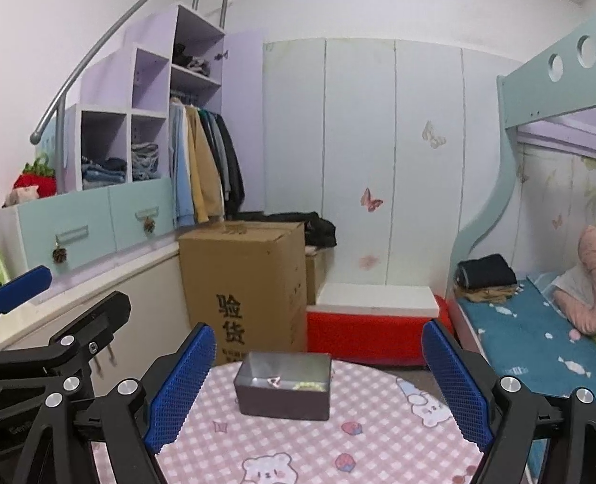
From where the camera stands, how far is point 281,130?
5.372ft

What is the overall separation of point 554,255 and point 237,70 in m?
2.298

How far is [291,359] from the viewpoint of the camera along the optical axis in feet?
1.554

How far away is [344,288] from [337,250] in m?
0.232

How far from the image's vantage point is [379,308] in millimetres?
1416

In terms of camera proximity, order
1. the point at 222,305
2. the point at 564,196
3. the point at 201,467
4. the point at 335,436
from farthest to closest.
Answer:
the point at 564,196
the point at 222,305
the point at 335,436
the point at 201,467

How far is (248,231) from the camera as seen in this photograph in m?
1.166

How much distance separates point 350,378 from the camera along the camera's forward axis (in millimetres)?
488

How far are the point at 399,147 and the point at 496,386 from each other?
1.621 m

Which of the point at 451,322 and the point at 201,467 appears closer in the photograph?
the point at 201,467

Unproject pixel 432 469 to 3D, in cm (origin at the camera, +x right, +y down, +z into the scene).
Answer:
(17.4, 30.2, 27.1)

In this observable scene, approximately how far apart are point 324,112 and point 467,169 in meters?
0.878

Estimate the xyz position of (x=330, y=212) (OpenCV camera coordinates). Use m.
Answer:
(0.187, -0.172, 1.689)

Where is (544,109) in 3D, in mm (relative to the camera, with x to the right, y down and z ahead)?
(1014, -573, 802)

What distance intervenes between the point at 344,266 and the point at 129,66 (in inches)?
61.19

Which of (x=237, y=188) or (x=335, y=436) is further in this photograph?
(x=237, y=188)

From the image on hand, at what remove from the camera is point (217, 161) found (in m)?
1.440

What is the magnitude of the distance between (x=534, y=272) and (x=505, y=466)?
199.5 centimetres

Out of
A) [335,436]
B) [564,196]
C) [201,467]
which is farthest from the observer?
[564,196]

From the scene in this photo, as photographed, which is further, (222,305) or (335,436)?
(222,305)

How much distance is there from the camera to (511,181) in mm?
1325

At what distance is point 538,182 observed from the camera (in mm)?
1284

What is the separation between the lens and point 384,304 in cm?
144.6
